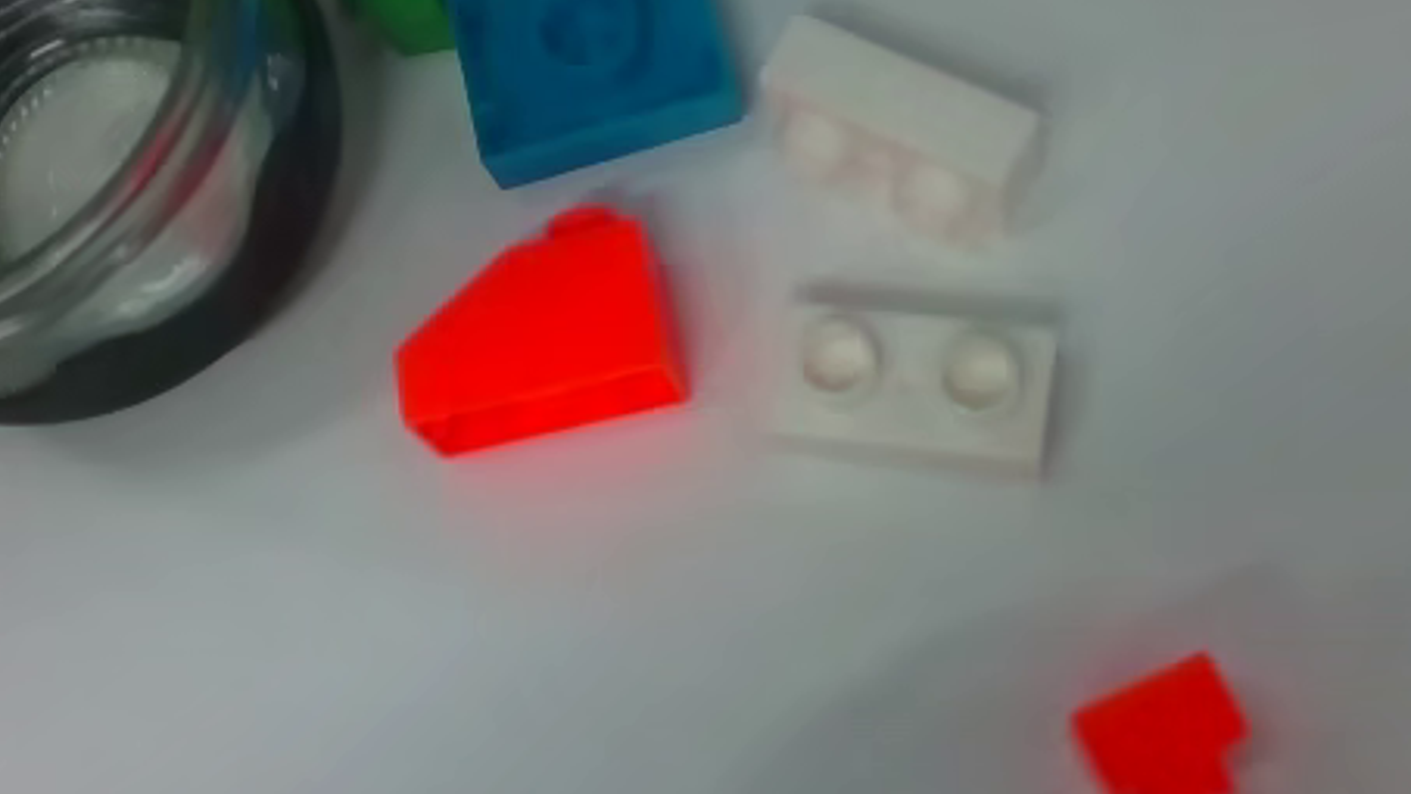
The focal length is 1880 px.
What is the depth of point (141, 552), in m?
0.236
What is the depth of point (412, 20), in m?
0.237
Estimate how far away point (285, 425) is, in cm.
23.7
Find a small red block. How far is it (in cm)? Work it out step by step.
Position in the image: (1163, 736)
Endpoints: (1098, 786), (1243, 714)
Size in the image = √((1243 − 1098)² + (786 − 714)²) = 162 px
Physical size ≈ 1.7 cm
Distance = focal length × physical size ÷ size in the image = 1880 × 1.7 ÷ 162 = 19.7 cm
